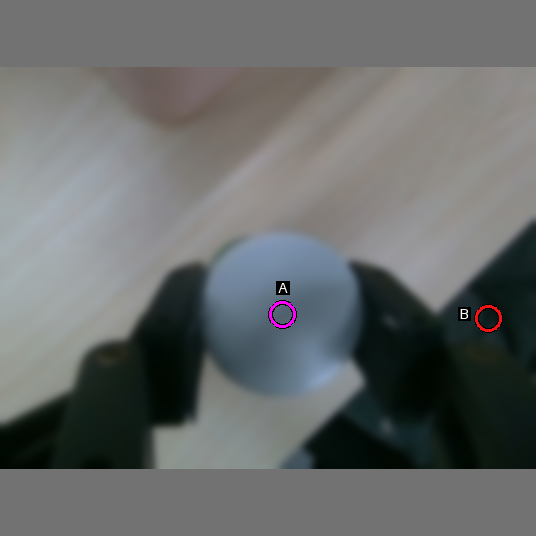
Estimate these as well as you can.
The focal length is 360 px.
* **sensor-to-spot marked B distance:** 35.3 centimetres
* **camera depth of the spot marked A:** 7.8 centimetres
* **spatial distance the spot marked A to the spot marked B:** 34.3 centimetres
